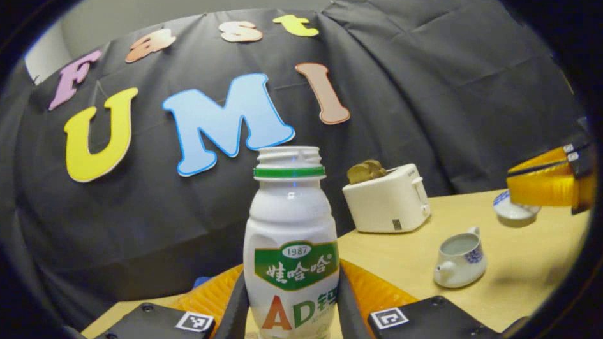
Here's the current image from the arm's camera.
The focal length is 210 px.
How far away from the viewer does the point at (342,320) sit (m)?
0.077 m
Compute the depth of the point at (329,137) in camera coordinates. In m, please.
0.675 m
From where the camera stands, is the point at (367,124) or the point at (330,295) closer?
the point at (330,295)
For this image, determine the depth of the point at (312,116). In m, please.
0.671 m
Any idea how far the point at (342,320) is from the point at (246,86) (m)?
0.694 m
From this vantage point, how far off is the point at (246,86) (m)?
0.605 m
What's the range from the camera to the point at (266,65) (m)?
0.664 m
